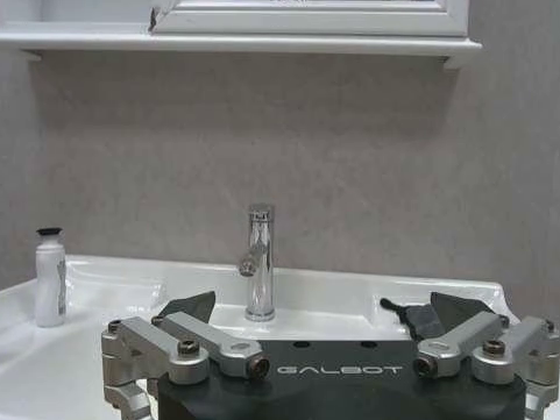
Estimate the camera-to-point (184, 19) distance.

Approximately 69.7 cm.

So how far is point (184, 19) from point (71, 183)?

Approximately 39.2 cm.

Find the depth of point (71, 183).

Approximately 87.8 cm.

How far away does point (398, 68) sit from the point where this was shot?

Approximately 76.7 cm.

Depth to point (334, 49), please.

Approximately 68.0 cm.

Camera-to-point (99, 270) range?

Approximately 85.5 cm.

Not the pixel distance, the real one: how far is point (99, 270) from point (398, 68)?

Approximately 65.0 cm.

